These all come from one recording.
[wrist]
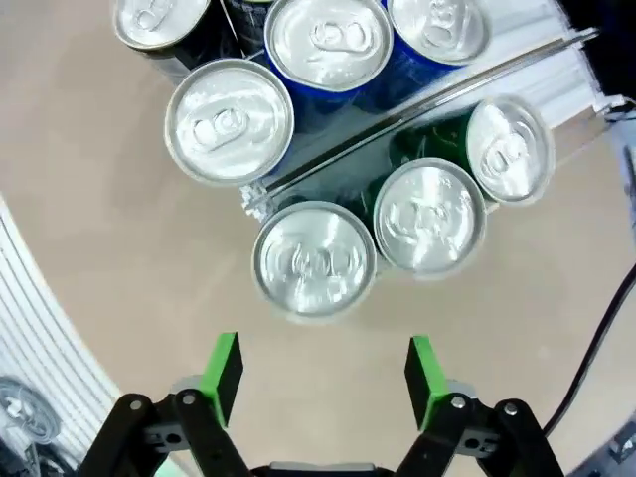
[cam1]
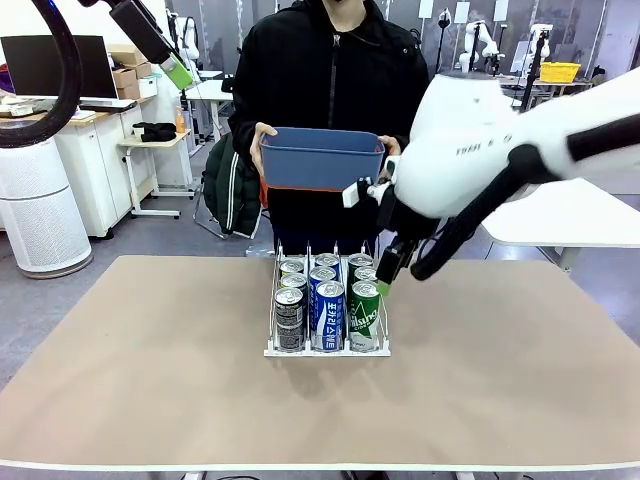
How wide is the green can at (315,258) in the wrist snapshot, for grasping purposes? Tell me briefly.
Something like 2.0 inches.
